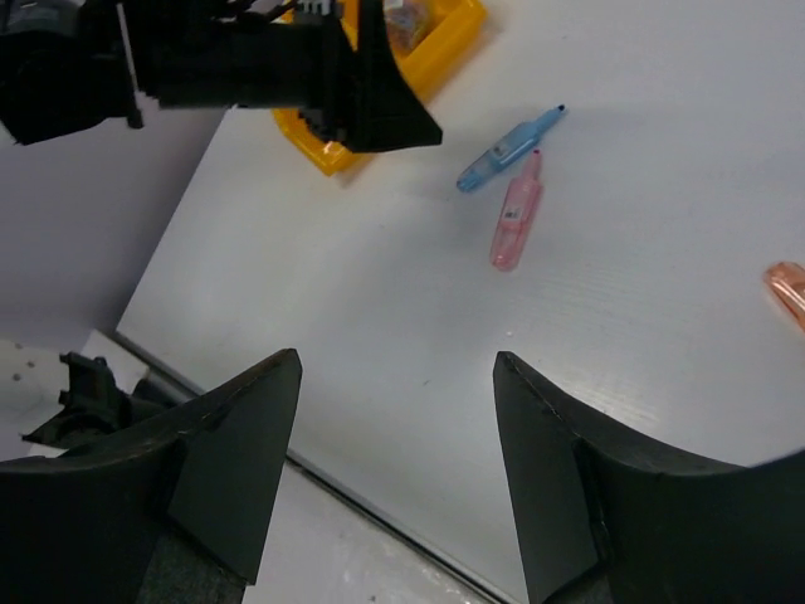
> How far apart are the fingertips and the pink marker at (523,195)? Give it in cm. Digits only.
30.6
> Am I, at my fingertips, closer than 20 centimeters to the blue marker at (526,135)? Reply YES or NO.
NO.
